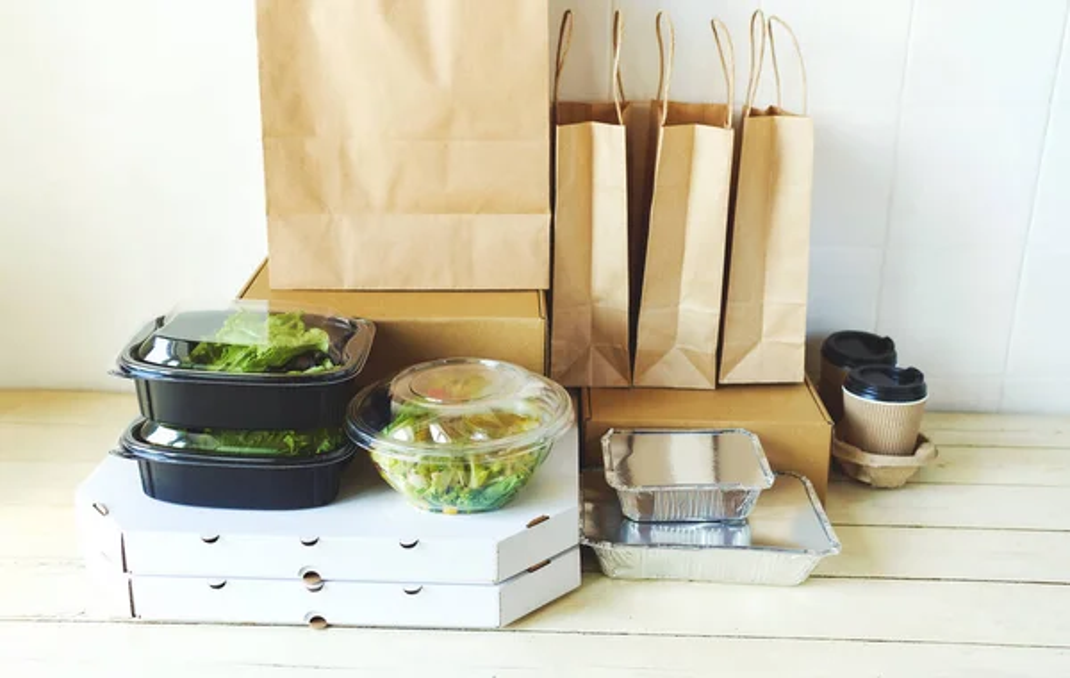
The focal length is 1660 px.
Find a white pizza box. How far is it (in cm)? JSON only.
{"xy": [332, 532], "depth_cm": 132.9}
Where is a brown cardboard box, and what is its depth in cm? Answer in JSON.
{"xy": [430, 322], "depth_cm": 145.4}
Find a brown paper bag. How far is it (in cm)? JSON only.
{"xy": [589, 232], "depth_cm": 153.4}
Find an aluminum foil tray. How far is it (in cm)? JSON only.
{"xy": [712, 545], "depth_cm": 139.3}
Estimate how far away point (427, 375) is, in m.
1.416
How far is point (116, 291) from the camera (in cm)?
172.4
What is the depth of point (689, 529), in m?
1.418
